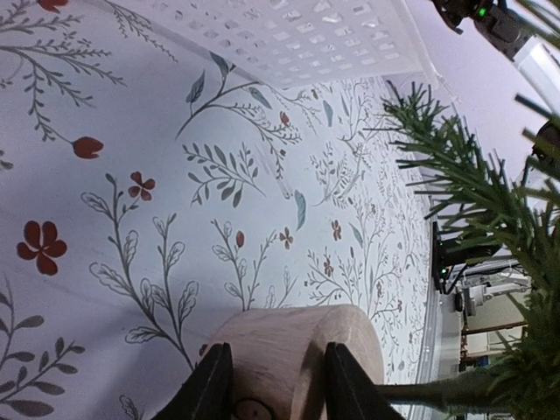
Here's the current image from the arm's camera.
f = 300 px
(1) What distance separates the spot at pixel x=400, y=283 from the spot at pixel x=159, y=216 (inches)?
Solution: 12.3
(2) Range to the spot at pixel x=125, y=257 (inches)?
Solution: 3.8
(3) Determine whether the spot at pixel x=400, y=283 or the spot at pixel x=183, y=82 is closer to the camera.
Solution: spot at pixel x=183, y=82
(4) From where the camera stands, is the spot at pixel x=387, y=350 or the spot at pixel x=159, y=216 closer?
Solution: spot at pixel x=159, y=216
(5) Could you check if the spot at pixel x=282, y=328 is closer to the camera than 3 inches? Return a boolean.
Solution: False
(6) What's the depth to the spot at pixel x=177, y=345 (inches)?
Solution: 4.0
